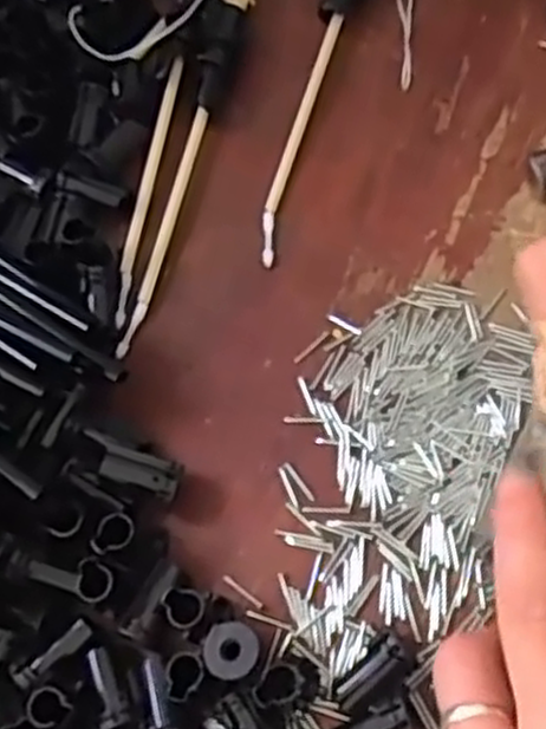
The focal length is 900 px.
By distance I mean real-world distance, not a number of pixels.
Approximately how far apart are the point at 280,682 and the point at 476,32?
36.2 cm

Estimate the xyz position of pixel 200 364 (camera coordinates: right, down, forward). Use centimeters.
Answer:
(-3.4, 0.1, 45.3)

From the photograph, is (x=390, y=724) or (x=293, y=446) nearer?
(x=390, y=724)

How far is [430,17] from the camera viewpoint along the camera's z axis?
51.3 centimetres

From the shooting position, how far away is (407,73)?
0.491 m

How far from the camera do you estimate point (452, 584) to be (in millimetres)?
383

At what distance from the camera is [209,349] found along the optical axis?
45.6 centimetres

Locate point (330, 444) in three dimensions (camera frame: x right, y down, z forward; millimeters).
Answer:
(28, 38, 420)

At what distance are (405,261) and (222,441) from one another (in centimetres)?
12.7

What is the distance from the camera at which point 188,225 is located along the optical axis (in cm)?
48.6

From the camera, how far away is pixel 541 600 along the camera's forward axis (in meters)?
0.214

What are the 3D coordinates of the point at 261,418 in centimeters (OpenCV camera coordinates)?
(-0.4, 2.6, 43.5)

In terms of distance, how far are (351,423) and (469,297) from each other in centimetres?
8.7

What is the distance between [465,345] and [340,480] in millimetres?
87

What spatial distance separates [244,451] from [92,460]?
0.224 feet

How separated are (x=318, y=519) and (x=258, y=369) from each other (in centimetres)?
8.3

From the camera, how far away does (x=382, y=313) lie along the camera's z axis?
1.445 feet

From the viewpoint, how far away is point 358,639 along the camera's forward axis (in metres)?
0.381

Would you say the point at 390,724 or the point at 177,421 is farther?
the point at 177,421

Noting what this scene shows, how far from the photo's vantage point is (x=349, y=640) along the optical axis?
0.382m
